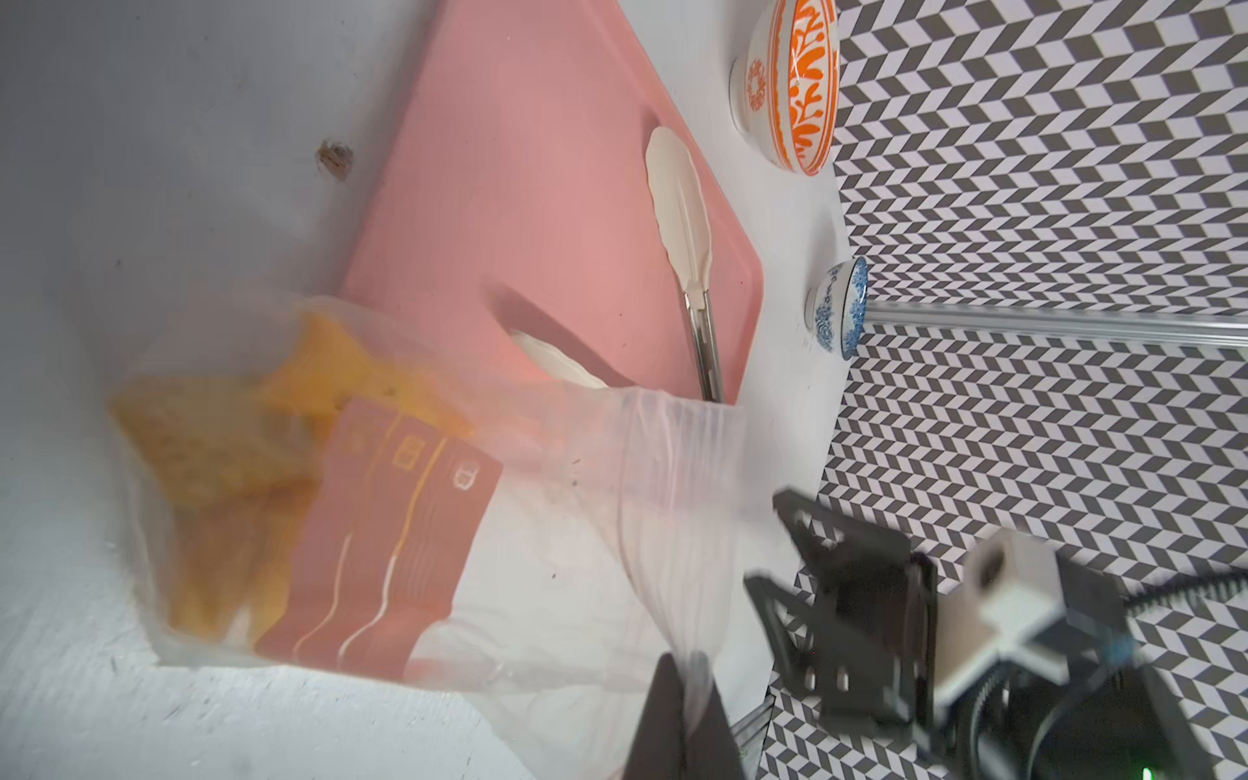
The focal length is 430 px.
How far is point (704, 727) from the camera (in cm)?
7.2
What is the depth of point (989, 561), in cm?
20.2
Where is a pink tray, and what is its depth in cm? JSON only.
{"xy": [509, 234], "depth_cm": 20.8}
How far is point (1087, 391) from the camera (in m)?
0.686
